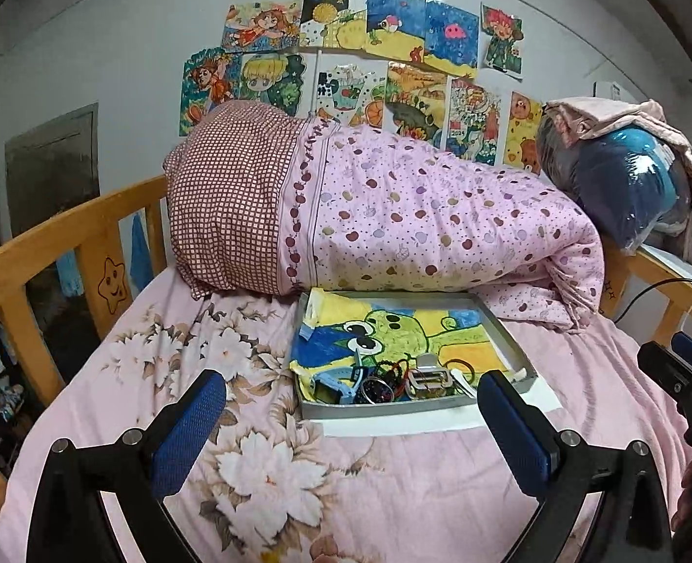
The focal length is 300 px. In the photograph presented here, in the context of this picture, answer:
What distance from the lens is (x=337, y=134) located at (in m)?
0.578

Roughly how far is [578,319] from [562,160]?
45.1 centimetres

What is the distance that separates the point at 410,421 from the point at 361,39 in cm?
123.0

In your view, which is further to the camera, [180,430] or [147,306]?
[147,306]

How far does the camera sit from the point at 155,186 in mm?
545

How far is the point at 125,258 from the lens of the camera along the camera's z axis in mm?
1114

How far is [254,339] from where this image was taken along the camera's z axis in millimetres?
460

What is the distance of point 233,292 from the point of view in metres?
0.567

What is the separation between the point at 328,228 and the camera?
0.476 m

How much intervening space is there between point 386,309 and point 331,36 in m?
1.041

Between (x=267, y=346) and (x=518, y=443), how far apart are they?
40.3 centimetres

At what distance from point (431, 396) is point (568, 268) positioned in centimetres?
41.1

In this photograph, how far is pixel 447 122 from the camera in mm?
1069

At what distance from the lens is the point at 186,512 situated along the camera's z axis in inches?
7.39

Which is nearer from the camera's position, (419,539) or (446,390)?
(419,539)

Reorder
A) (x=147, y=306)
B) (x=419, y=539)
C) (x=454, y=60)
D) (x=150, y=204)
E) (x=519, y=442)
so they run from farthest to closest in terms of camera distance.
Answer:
(x=454, y=60) → (x=150, y=204) → (x=147, y=306) → (x=419, y=539) → (x=519, y=442)

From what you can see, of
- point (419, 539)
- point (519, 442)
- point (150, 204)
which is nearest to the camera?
point (519, 442)

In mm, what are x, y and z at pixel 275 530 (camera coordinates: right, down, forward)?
(-65, 227, 199)

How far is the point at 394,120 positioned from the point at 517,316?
0.882m

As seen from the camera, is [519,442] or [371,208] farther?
[371,208]

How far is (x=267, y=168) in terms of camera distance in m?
0.487

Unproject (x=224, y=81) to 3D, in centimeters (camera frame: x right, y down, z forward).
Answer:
(-46.9, -76.9, 89.8)

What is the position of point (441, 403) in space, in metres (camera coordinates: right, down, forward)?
(0.122, 0.156, 0.347)
